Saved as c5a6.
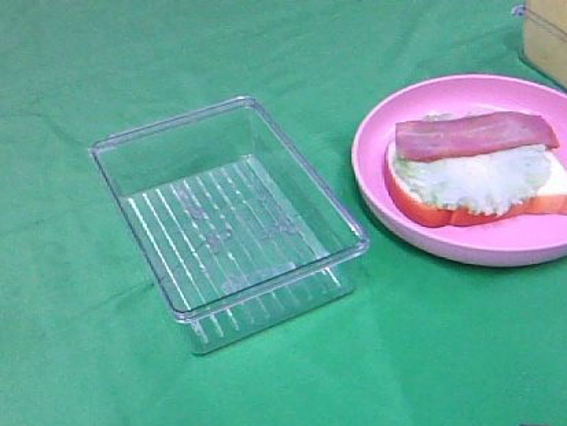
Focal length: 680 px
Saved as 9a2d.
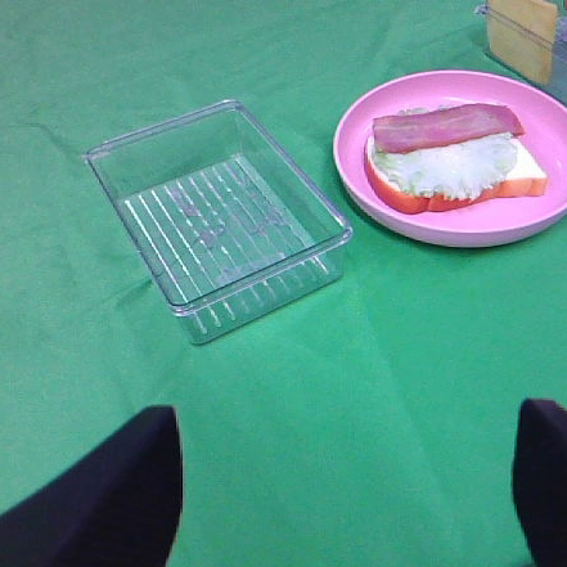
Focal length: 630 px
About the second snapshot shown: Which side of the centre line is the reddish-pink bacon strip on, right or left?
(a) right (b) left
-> (a)
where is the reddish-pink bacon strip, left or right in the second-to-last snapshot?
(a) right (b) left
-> (a)
